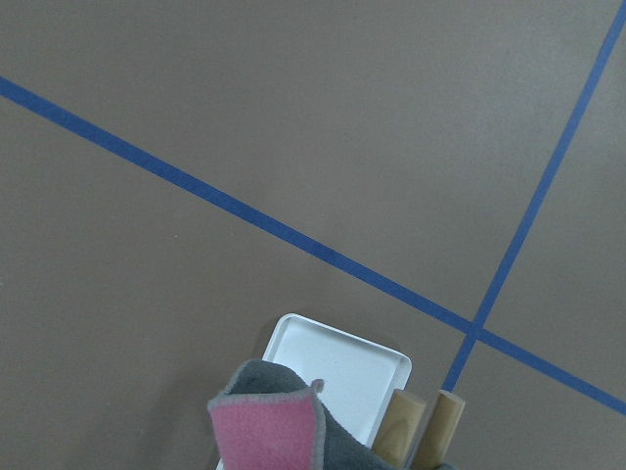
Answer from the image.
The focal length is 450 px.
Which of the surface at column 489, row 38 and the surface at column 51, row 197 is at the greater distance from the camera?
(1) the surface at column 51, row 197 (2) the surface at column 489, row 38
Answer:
(2)
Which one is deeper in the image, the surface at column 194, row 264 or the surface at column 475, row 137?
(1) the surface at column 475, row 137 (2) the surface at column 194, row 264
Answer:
(1)
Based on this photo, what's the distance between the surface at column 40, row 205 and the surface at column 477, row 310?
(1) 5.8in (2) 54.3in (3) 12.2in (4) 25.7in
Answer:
(3)
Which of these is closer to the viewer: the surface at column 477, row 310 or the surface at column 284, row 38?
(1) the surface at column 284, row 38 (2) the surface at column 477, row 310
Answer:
(1)
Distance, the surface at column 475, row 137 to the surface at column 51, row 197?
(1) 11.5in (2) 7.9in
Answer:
(1)
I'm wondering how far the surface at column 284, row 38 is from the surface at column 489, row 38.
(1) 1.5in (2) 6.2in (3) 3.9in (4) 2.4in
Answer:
(2)
